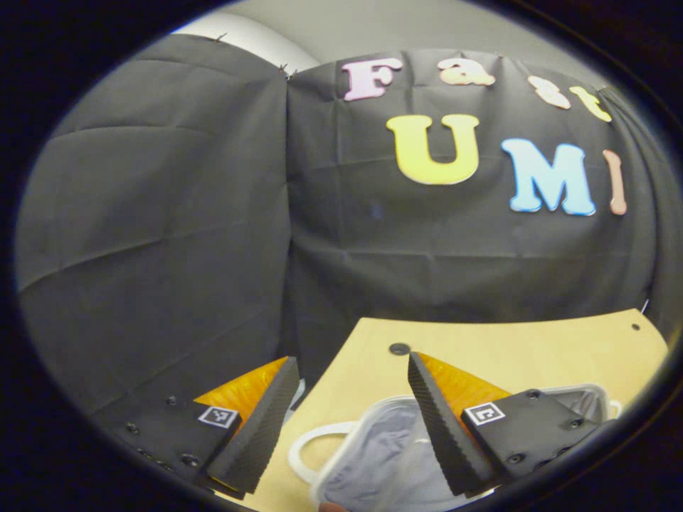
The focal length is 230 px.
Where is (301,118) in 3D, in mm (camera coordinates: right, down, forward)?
(-225, -838, 1002)

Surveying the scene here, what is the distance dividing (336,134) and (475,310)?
109.3 centimetres

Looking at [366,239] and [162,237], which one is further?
[366,239]

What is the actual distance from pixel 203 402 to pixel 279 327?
4.055 feet

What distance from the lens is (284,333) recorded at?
1.241 m

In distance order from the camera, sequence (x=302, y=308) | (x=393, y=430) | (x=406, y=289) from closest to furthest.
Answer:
(x=393, y=430), (x=406, y=289), (x=302, y=308)

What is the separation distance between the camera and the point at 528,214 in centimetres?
66.0

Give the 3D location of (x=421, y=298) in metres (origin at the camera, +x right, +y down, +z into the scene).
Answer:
(0.340, 0.204, 0.911)

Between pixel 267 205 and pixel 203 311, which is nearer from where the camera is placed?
pixel 203 311

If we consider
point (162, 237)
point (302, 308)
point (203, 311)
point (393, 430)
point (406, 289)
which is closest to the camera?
point (393, 430)

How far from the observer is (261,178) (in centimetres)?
101.3

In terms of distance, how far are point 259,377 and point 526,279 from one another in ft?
3.273

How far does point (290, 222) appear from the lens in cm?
126.4

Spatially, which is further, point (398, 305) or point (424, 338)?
point (398, 305)

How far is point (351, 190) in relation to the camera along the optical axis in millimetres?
969

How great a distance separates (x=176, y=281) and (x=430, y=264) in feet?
3.184

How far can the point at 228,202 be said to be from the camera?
850 mm

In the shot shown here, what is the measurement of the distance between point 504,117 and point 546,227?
0.560 metres

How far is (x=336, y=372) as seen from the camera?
0.510m

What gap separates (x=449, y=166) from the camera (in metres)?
0.764

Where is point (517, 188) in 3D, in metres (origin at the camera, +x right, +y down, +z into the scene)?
(0.688, -0.311, 0.661)

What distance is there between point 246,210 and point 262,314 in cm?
58.3

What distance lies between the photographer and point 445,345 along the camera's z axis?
0.571 metres
